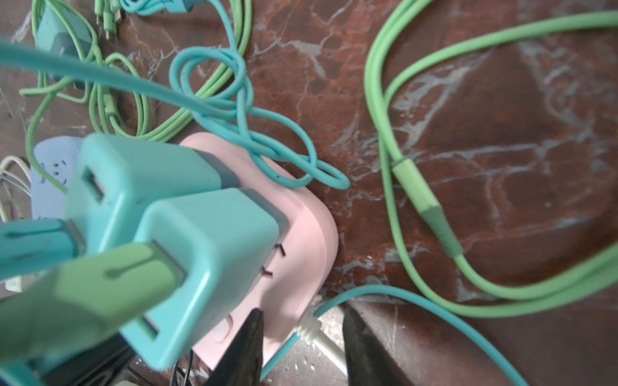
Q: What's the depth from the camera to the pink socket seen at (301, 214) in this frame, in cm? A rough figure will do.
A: 9 cm
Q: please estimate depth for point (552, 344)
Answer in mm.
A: 81 mm
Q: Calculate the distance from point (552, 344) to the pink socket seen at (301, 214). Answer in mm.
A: 105 mm
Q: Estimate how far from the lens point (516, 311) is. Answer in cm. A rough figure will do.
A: 8 cm
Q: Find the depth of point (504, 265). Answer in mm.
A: 86 mm
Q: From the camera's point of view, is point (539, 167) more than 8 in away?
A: no
